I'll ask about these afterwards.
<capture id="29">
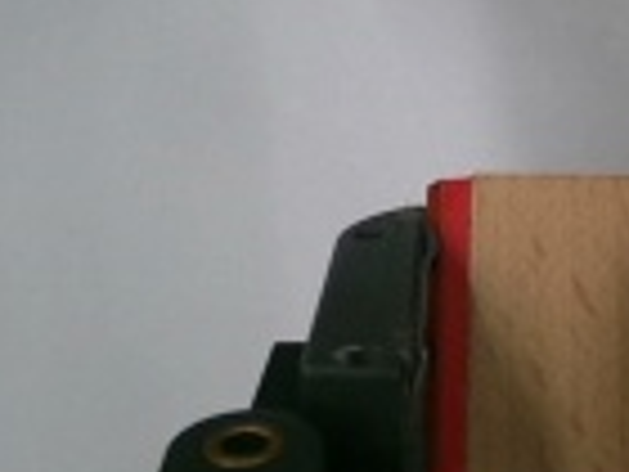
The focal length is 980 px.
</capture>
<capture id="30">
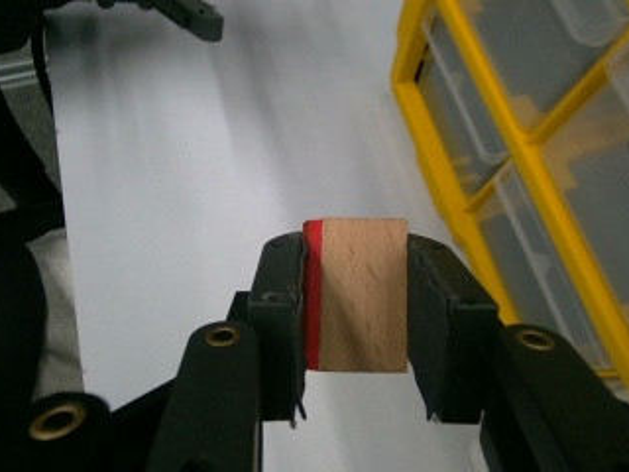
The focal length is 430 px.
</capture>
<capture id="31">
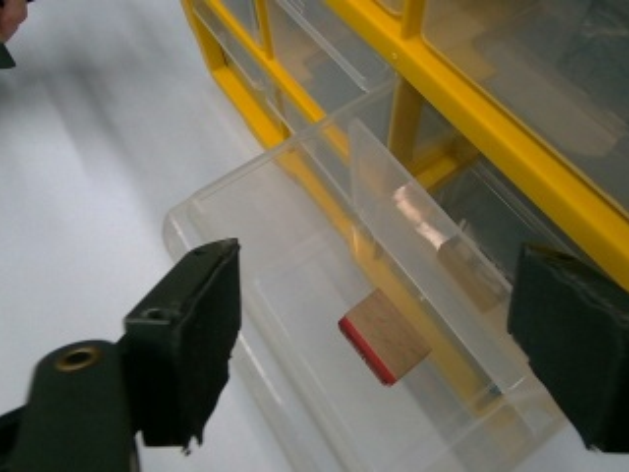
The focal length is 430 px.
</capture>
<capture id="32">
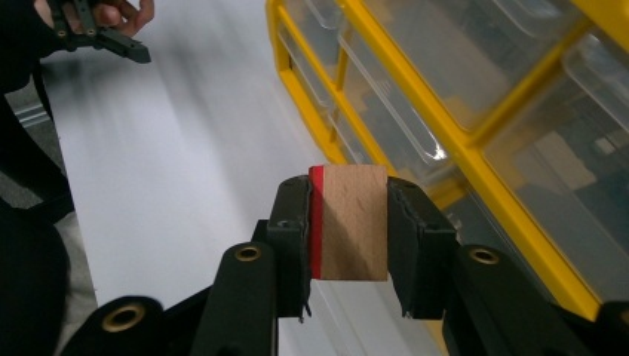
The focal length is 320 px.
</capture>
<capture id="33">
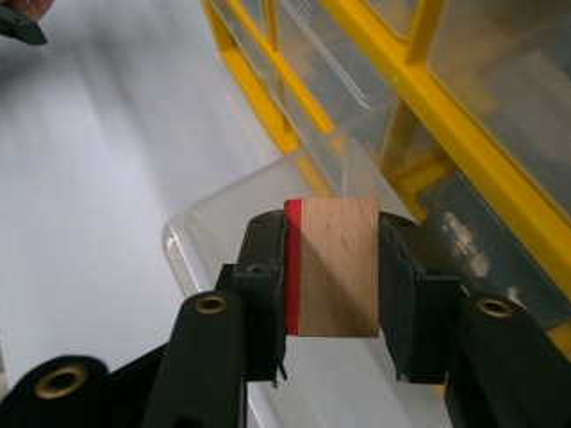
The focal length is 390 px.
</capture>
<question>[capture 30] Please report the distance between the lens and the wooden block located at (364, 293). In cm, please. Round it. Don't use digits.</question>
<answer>eight centimetres</answer>
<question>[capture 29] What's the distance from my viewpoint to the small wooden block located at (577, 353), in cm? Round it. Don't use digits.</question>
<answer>eight centimetres</answer>
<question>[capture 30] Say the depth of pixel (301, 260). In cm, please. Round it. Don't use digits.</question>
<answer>eight centimetres</answer>
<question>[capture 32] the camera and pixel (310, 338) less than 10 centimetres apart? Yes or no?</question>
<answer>no</answer>
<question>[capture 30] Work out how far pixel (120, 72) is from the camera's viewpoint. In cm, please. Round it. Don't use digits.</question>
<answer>thirty-eight centimetres</answer>
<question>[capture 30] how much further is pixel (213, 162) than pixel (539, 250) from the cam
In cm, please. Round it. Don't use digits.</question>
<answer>twelve centimetres</answer>
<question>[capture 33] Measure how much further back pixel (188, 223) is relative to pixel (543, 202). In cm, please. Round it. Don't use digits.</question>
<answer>three centimetres</answer>
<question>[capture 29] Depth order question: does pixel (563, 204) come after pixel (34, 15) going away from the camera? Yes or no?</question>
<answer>no</answer>
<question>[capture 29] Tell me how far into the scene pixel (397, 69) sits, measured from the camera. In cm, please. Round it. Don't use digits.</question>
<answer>twenty-eight centimetres</answer>
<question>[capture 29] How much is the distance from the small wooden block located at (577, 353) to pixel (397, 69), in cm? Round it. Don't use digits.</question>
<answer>twenty-one centimetres</answer>
